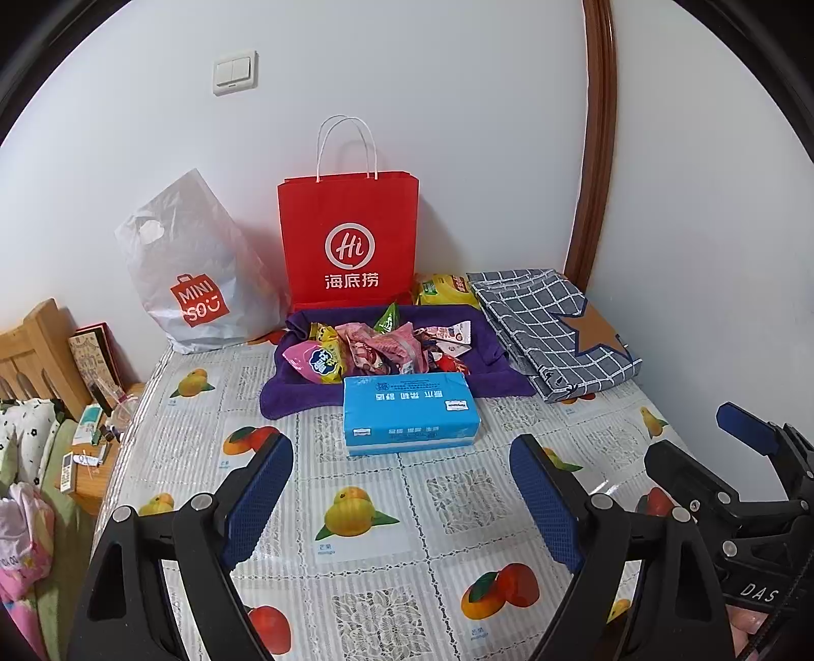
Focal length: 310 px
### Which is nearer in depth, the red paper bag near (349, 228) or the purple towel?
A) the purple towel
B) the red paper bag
A

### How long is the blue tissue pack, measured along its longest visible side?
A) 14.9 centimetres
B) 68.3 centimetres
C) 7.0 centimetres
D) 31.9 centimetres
A

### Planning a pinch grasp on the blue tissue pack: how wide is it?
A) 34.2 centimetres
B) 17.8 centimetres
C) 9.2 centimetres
C

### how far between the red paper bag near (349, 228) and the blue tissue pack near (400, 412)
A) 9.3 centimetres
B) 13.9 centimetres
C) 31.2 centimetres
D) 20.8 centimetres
C

